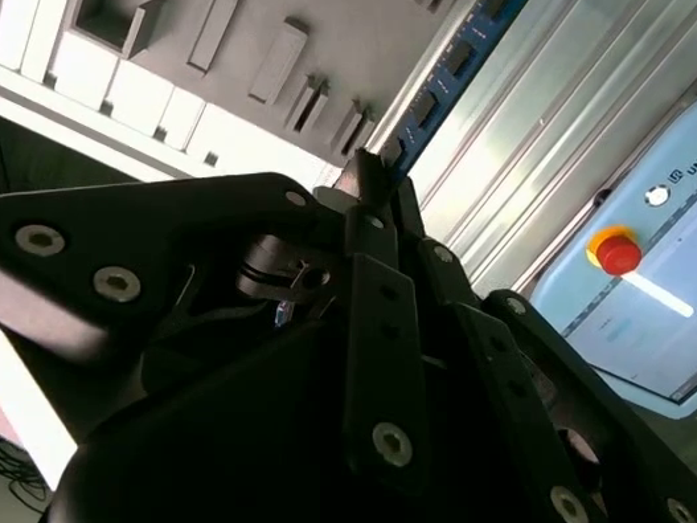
Which way, left or right, should the red button be dragged across the image to reach the grey moulded holder @ column 105, row 25? Answer in JSON. Answer: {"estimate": "left"}
For grasp planning: is the width of the red button more than 1cm? Answer in JSON. Answer: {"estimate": true}
which way does the red button move in the image to get to the grey moulded holder @ column 105, row 25, up or down? Answer in JSON. Answer: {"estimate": "up"}
